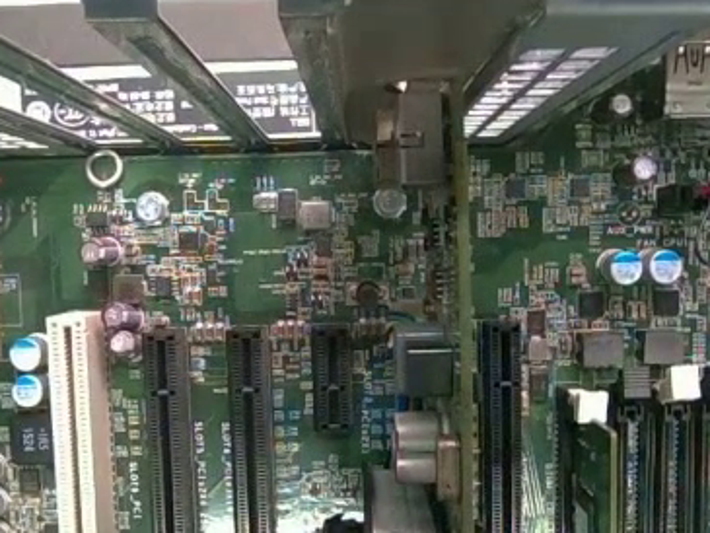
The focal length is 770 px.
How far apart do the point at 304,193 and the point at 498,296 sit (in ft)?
0.178

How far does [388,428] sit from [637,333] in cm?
6.6

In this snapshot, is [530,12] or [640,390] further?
[640,390]

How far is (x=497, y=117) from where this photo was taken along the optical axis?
0.146 m

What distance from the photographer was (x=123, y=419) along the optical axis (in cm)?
18.9

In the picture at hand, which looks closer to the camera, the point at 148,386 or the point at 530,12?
the point at 530,12

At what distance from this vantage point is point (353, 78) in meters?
0.113

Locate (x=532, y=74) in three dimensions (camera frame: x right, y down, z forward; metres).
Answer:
(0.025, -0.027, 0.109)

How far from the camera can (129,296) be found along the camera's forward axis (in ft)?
0.622

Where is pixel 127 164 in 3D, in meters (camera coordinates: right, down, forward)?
(-0.056, -0.025, 0.189)

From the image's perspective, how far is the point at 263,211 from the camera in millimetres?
189

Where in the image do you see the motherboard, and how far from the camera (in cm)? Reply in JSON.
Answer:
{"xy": [263, 240], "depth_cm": 18.9}

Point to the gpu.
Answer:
(463, 316)

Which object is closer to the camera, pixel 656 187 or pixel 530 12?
pixel 530 12

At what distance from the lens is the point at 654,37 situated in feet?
0.294

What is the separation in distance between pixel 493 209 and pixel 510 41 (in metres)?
0.097

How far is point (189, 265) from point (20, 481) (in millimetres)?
69

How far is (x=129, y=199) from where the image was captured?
189 mm

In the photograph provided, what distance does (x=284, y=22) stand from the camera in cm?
8.5
